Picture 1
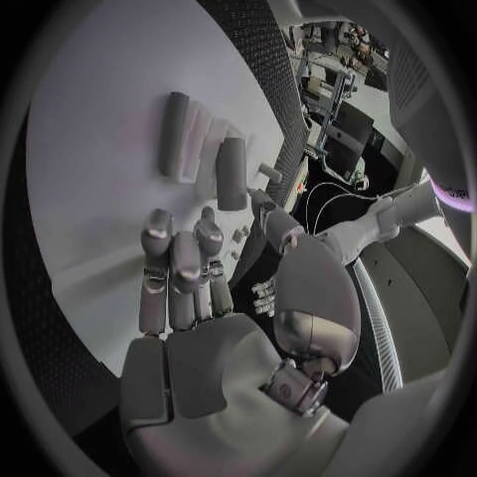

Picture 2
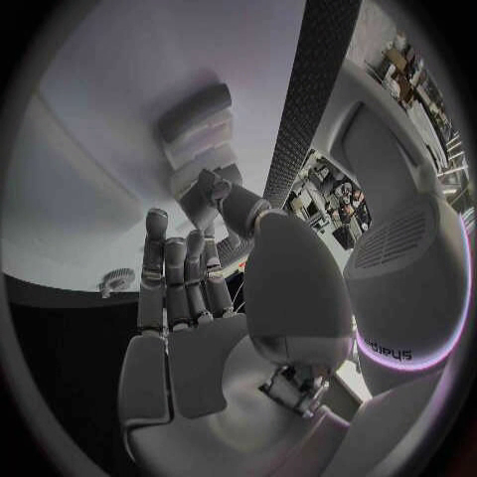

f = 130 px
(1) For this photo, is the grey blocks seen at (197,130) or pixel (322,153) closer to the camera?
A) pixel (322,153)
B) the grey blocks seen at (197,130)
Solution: B
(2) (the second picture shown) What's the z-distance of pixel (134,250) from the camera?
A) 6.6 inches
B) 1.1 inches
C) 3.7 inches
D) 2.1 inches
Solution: A
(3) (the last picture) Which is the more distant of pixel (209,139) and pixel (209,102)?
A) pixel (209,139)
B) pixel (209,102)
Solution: A
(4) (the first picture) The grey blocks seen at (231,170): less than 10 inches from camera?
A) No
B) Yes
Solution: B
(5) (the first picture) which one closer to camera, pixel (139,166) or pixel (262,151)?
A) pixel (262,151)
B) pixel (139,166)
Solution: B
